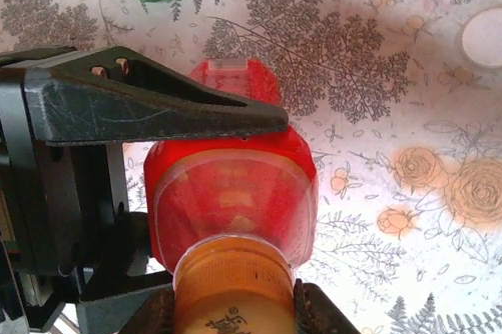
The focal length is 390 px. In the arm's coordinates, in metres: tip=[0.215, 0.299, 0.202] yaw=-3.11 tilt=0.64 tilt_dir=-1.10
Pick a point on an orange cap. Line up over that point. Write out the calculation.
Orange cap: at (233, 316)
Going straight down, the gripper lands at: (233, 306)
Gap right in the picture ≈ 0.003 m
Gap up in the picture ≈ 0.000 m
Picture right, in the arm's axes = (cos(yaw), sin(yaw)) = (cos(-3.11), sin(-3.11)) = (-1.000, -0.032)
Picture up, in the arm's axes = (-sin(yaw), cos(yaw)) = (0.032, -1.000)
Move = gap right × picture right + gap up × picture up = 0.003 × (-1.000, -0.032) + 0.000 × (0.032, -1.000) = (-0.003, 0.000) m
Goal = tip + move = (0.215, 0.299) + (-0.003, 0.000) = (0.212, 0.299) m
Distance to move = √((-0.003)² + 0.000²) = 0.003 m
Already lined up (within 0.02 m)? 0.003 < 0.02, so yes
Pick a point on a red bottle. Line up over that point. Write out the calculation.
Red bottle: at (233, 183)
Going straight down, the gripper lands at: (233, 306)
Gap right in the picture ≈ -0.004 m
Gap up in the picture ≈ 0.032 m
Picture right, in the arm's axes = (cos(yaw), sin(yaw)) = (cos(-3.11), sin(-3.11)) = (-1.000, -0.032)
Picture up, in the arm's axes = (-sin(yaw), cos(yaw)) = (0.032, -1.000)
Move = gap right × picture right + gap up × picture up = -0.004 × (-1.000, -0.032) + 0.032 × (0.032, -1.000) = (0.005, -0.032) m
Goal = tip + move = (0.215, 0.299) + (0.005, -0.032) = (0.220, 0.267) m
Distance to move = √(0.005² + (-0.032)²) = 0.032 m
Already lined up (within 0.02 m)? 0.032 ≥ 0.02, so no
